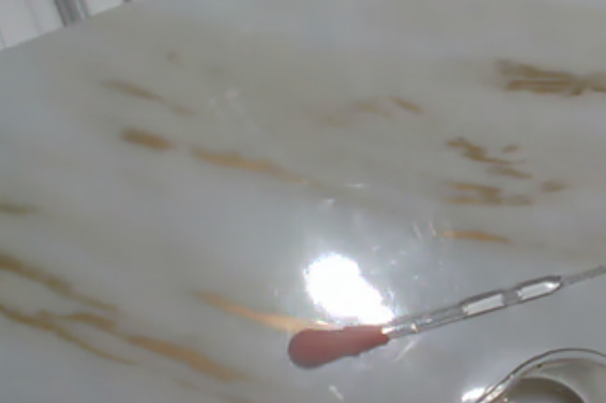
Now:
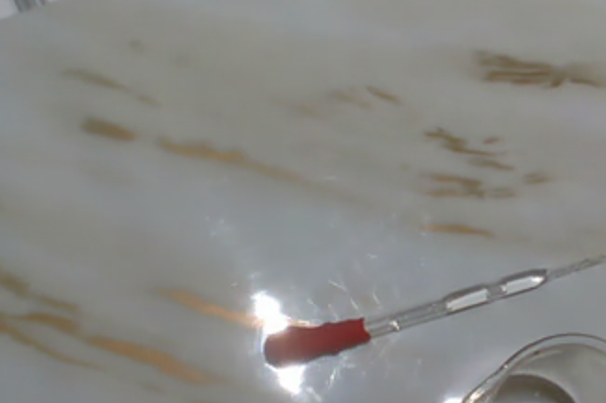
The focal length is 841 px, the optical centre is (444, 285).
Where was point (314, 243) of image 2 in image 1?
[337, 248]
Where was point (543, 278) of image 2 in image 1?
[558, 284]
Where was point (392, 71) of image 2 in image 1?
[416, 80]
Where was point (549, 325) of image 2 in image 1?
[562, 330]
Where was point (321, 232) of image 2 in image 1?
[344, 237]
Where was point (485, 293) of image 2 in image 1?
[500, 299]
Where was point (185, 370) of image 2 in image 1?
[215, 368]
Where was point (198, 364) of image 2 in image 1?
[227, 363]
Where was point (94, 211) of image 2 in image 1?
[132, 217]
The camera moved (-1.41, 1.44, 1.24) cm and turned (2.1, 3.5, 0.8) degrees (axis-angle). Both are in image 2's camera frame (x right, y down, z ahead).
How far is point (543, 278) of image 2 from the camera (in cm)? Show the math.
Match in image 1: (558, 284)
Lens distortion: small
Without the rotation = (558, 284) rotated by (-2.1, -3.5, -0.8) degrees = (506, 314)
Parallax in x = 506 - 543 = -37 px
Pixels from centre = 506 - 444 = 62 px
Depth = (focal length * move right - pixels from centre * move ahead) / parallax = (841 * (-1.41) - 62 * 1.24) / (-37) = (-1185.81 - 76.88) / (-37) = -1262.69 / (-37) = 34.1 cm
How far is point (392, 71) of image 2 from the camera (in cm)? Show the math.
Match in image 1: (416, 80)
Lens distortion: small
Without the rotation = (416, 80) rotated by (-2.1, -3.5, -0.8) degrees = (362, 112)
Parallax in y = 112 - 71 = 41 px
Pixels from centre = 112 - 285 = -173 px
Depth = (focal length * move down - pixels from centre * move ahead) / parallax = (841 * 1.44 - (-173) * 1.24) / 41 = (1211.04 - (-214.52)) / 41 = 1425.56 / 41 = 34.8 cm
